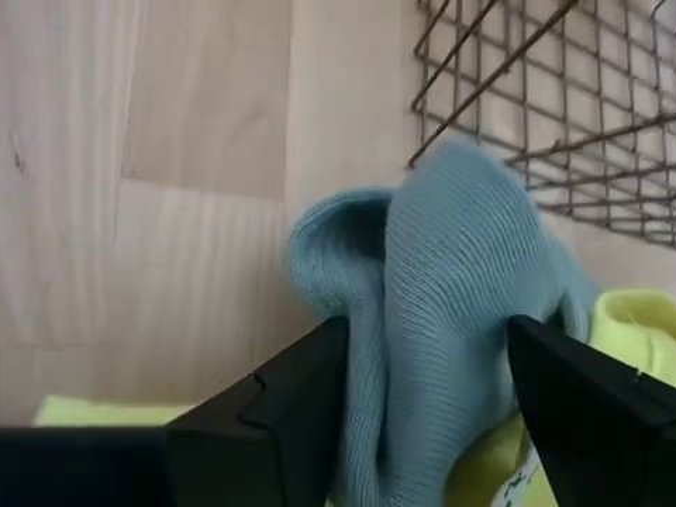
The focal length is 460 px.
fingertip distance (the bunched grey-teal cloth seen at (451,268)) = 0.02 metres.
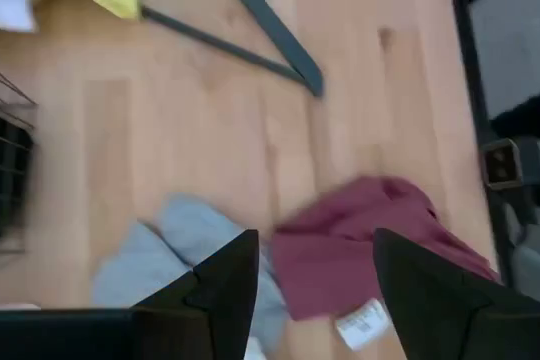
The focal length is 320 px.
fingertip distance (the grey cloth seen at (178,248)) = 0.22 metres.
